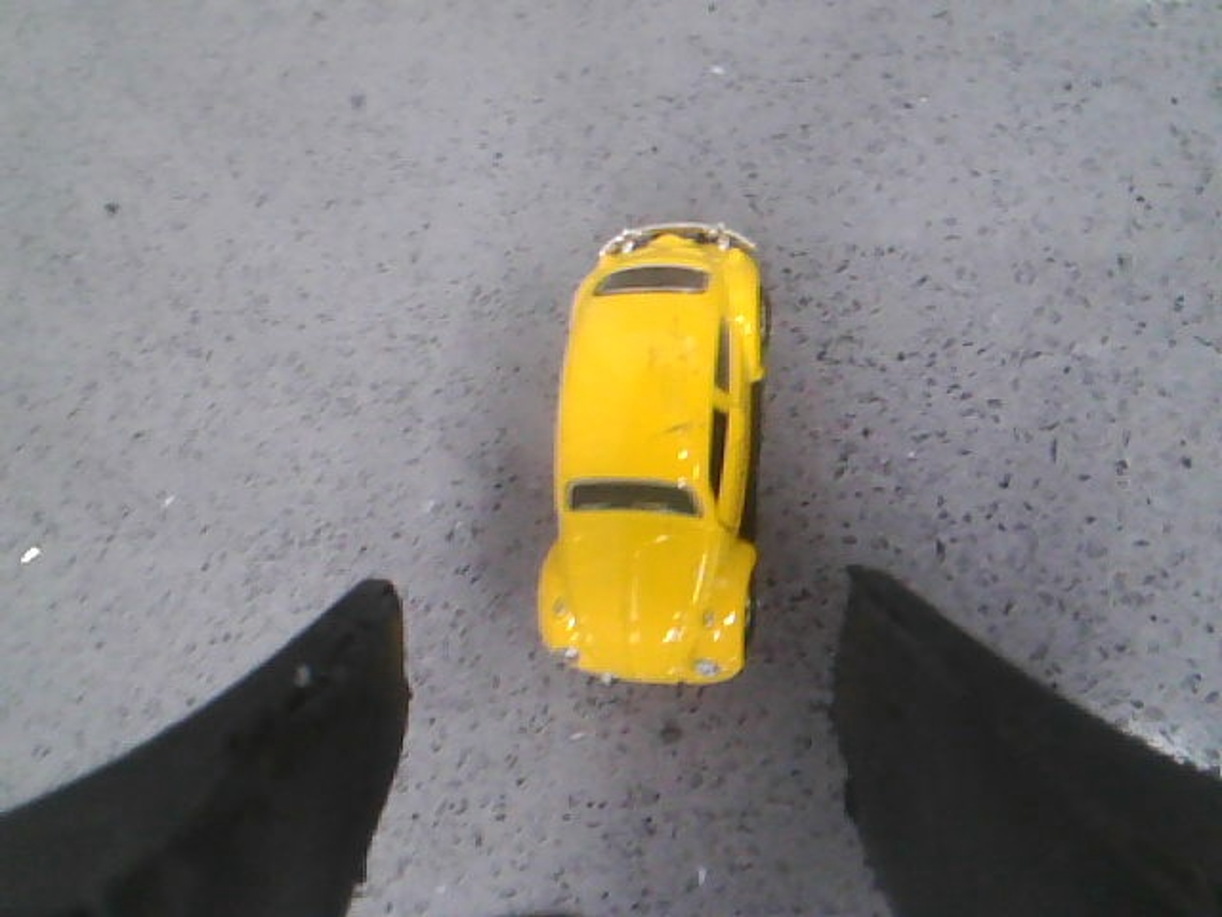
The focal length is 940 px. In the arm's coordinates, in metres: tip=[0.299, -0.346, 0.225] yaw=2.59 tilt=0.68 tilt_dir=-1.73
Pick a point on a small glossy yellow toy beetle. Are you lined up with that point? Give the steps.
Small glossy yellow toy beetle: pixel (652, 558)
Where the gripper would land if lowered vertically: (724, 685)
Gap right in the image ~ -0.013 m
Gap up in the image ~ 0.025 m
Image right, in the arm's axes = (cos(yaw), sin(yaw)) = (cos(2.59), sin(2.59)) = (-0.852, 0.524)
Image up, in the arm's axes = (-sin(yaw), cos(yaw)) = (-0.524, -0.852)
Move = gap right * image right + gap up * image up = -0.013 * (-0.852, 0.524) + 0.025 * (-0.524, -0.852) = (-0.002, -0.028) m
New position = tip + move = (0.299, -0.346) + (-0.002, -0.028) = (0.297, -0.374) m
Distance to move = sqrt((-0.002)**2 + (-0.028)**2) = 0.028 m
Lined up (within 0.02 m)? 0.028 >= 0.02, so no
